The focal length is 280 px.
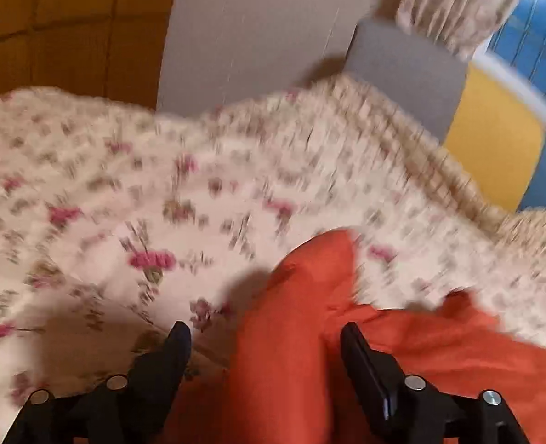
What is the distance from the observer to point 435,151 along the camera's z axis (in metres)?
0.750

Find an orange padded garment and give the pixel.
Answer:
(474, 363)

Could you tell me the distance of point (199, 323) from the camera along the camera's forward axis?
15.5 cm

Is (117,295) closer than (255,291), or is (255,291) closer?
(117,295)

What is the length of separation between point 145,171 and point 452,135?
894 millimetres

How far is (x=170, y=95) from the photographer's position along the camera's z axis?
1432 millimetres

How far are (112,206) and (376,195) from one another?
42.1 centimetres

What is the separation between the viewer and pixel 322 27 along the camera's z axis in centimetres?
100.5

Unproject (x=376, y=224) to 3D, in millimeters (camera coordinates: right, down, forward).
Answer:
(110, 1, 290)

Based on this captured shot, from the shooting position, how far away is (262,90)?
4.128ft

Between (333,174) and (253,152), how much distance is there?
0.188 meters

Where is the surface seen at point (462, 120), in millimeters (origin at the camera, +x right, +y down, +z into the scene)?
(607, -348, 731)

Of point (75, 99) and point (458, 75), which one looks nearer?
point (75, 99)

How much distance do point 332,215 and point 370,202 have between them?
0.249 feet

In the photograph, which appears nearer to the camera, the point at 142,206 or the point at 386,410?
the point at 386,410

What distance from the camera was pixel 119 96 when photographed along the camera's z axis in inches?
45.24

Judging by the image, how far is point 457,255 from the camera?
311 mm

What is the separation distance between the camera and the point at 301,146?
1.557 ft
